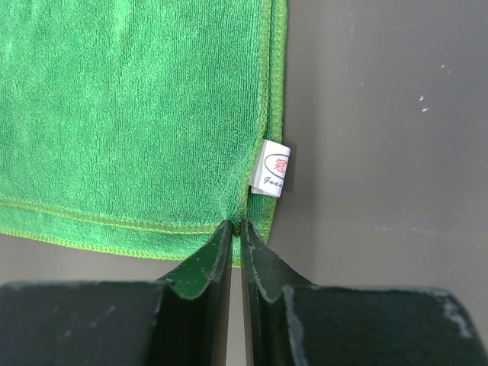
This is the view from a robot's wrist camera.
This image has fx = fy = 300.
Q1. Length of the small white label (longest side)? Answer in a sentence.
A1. A ruler laid along the small white label would read about 2.6 cm.

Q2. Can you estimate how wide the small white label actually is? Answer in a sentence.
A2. Edge to edge, the small white label spans 1.6 cm.

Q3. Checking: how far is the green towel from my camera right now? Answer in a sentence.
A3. The distance from the camera to the green towel is 16.9 cm.

